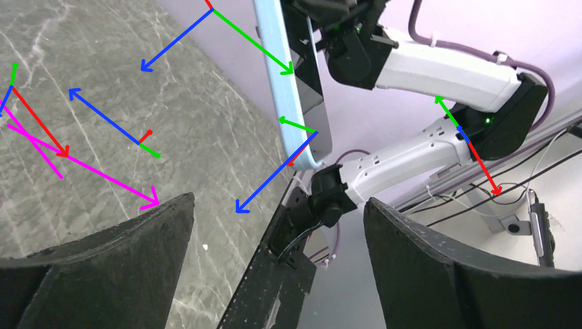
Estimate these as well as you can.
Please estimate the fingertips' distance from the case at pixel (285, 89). ~5.5 cm
